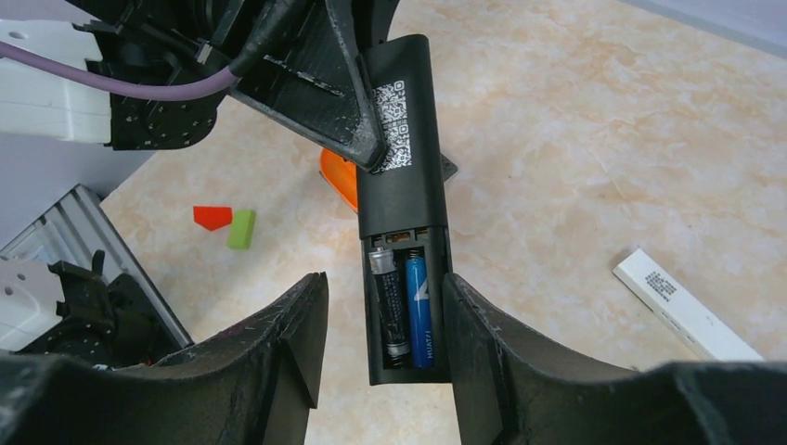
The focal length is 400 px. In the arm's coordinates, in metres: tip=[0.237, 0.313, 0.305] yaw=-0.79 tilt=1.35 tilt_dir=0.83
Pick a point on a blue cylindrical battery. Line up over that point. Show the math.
Blue cylindrical battery: at (421, 348)
Where the gripper would land: (390, 290)
Offset right in the picture ≈ 0.011 m
Offset up in the picture ≈ -0.022 m
Picture right, in the arm's axes = (cos(yaw), sin(yaw)) = (cos(-0.79), sin(-0.79)) = (0.704, -0.710)
Picture up, in the arm's axes = (-sin(yaw), cos(yaw)) = (0.710, 0.704)
Move = offset right × picture right + offset up × picture up = 0.011 × (0.704, -0.710) + (-0.022) × (0.710, 0.704) = (-0.008, -0.023) m
New position = tip + move = (0.237, 0.313) + (-0.008, -0.023) = (0.229, 0.290) m
Length of the move = √((-0.008)² + (-0.023)²) = 0.024 m
Already lined up (within 0.02 m)? 0.024 ≥ 0.02, so no
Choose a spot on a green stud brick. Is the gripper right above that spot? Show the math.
Green stud brick: at (241, 229)
Where the gripper would land: (390, 290)
Offset right in the picture ≈ -0.254 m
Offset up in the picture ≈ 0.180 m
Picture right, in the arm's axes = (cos(yaw), sin(yaw)) = (cos(-0.79), sin(-0.79)) = (0.704, -0.710)
Picture up, in the arm's axes = (-sin(yaw), cos(yaw)) = (0.710, 0.704)
Move = offset right × picture right + offset up × picture up = -0.254 × (0.704, -0.710) + 0.180 × (0.710, 0.704) = (-0.051, 0.307) m
New position = tip + move = (0.237, 0.313) + (-0.051, 0.307) = (0.186, 0.620) m
Length of the move = √((-0.051)² + 0.307²) = 0.311 m
Lined up (within 0.02 m)? 0.311 ≥ 0.02, so no
